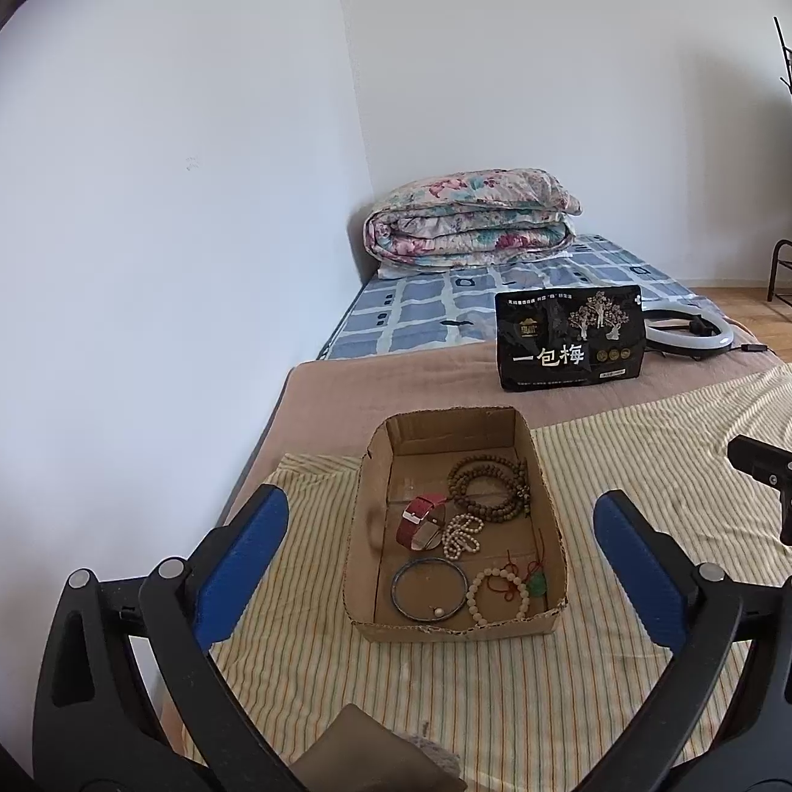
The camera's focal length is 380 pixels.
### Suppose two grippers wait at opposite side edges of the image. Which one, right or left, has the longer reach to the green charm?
Left

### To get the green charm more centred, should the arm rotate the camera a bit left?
No

